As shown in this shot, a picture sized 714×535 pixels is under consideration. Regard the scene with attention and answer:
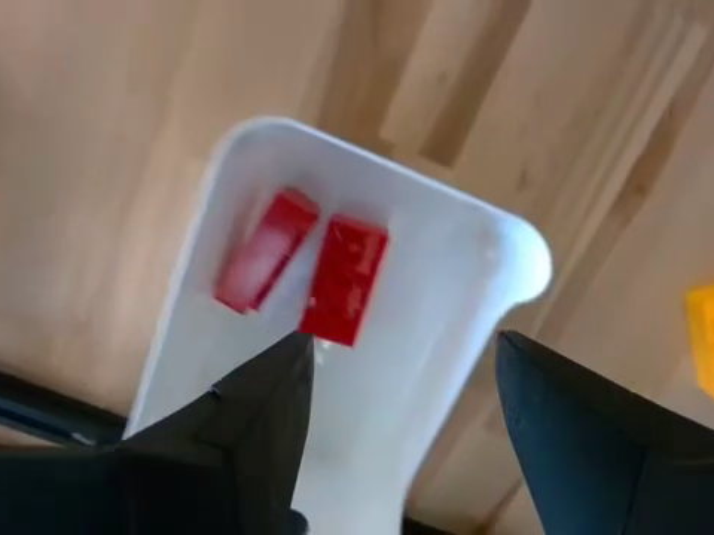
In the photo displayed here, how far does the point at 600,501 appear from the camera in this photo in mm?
68

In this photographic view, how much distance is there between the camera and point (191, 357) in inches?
11.73

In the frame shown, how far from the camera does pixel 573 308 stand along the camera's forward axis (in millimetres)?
283

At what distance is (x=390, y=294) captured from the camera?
0.916ft

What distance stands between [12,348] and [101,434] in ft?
0.252

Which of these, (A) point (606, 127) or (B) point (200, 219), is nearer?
(B) point (200, 219)

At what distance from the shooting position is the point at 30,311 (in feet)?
0.958

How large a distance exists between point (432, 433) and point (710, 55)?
0.262 metres

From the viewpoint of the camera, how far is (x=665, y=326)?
0.284 meters

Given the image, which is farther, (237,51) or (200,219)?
(237,51)

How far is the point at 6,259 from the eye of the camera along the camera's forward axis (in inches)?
11.14

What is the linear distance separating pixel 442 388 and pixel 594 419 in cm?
23.6

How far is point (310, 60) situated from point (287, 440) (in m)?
0.216

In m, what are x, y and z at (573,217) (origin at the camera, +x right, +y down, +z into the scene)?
(0.122, -0.028, 0.267)

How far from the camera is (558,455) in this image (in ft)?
0.258

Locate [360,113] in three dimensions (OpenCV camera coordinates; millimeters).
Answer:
(2, -81, 255)

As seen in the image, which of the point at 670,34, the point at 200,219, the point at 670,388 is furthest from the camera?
the point at 670,388
